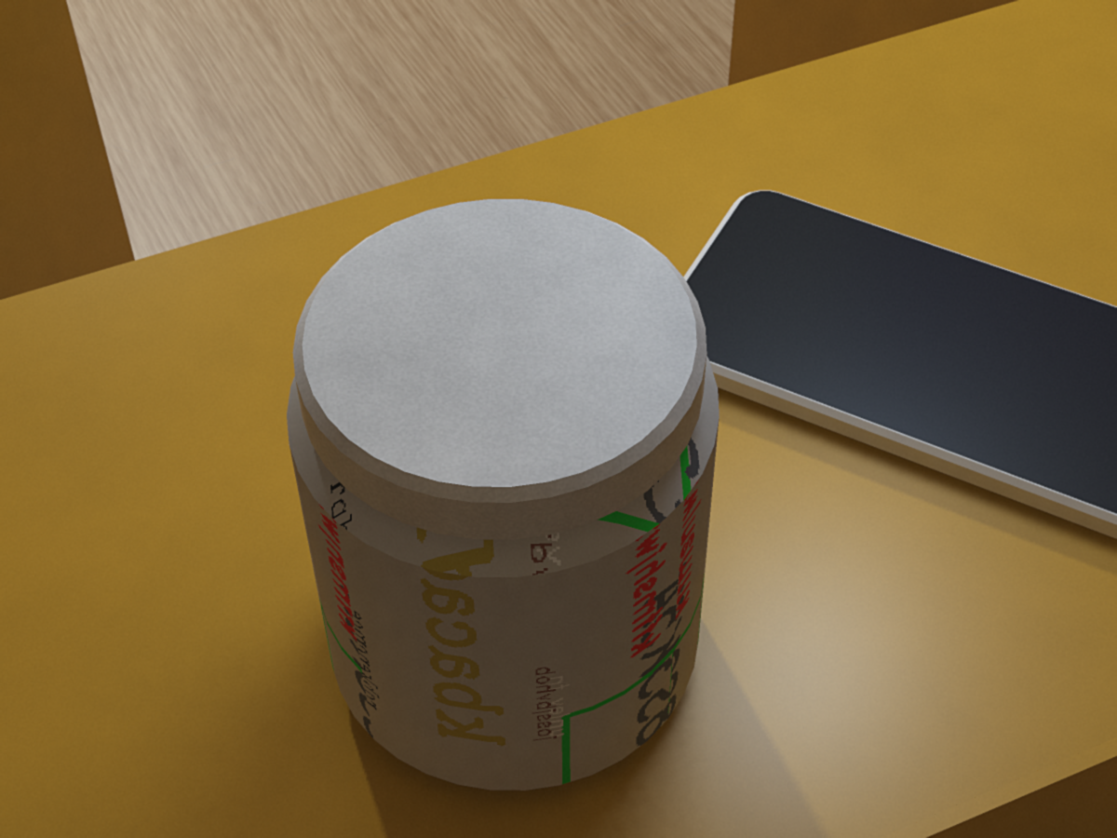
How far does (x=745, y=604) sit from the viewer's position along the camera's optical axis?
427 mm

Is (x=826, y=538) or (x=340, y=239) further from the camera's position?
(x=340, y=239)

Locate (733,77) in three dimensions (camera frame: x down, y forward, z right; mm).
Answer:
(-173, 903, 89)

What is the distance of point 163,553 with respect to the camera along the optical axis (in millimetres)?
438

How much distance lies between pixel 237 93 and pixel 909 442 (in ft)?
2.404

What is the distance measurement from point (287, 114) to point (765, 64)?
33.9 cm

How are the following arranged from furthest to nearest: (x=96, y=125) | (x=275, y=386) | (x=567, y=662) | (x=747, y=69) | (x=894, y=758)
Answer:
(x=747, y=69) > (x=96, y=125) > (x=275, y=386) > (x=894, y=758) > (x=567, y=662)

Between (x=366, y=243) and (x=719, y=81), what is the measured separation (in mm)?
772

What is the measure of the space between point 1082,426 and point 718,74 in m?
0.684

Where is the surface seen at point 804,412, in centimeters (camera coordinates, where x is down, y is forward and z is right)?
(-0.2, 46.0, 6.4)

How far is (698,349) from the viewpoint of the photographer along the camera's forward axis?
1.107 feet

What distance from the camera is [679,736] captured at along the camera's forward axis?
15.89 inches

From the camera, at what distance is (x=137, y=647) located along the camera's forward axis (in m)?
0.420

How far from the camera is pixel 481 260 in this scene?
0.353m

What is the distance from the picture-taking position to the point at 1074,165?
528mm

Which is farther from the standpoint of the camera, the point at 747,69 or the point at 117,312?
the point at 747,69

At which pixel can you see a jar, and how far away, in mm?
(506, 487), 316 mm

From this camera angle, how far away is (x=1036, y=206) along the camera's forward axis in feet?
1.695
